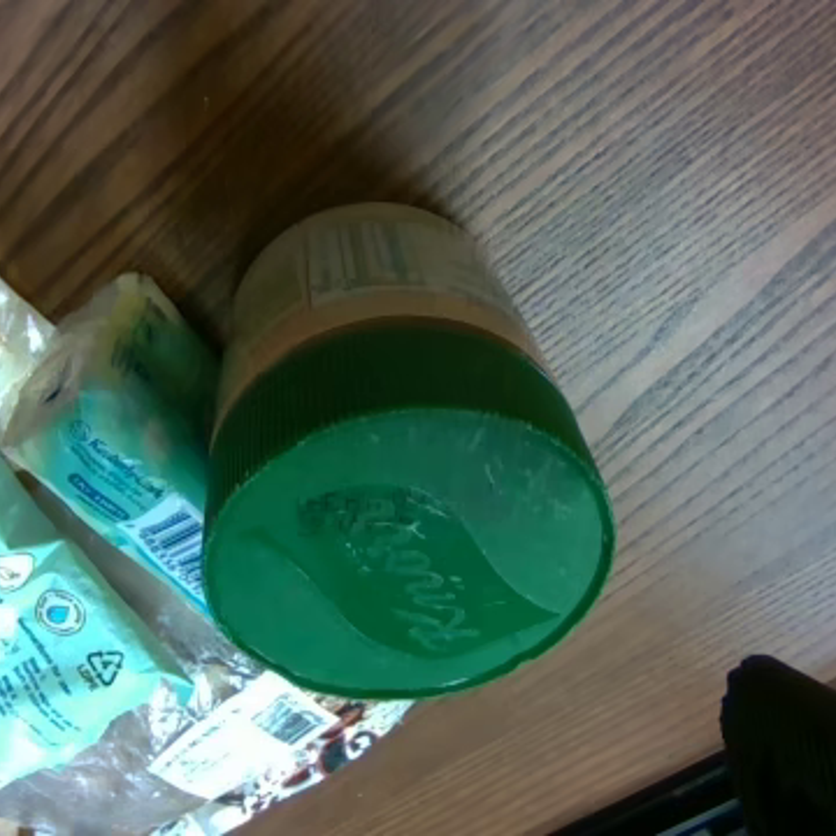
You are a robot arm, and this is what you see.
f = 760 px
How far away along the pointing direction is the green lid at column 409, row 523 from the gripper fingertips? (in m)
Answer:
0.025 metres.
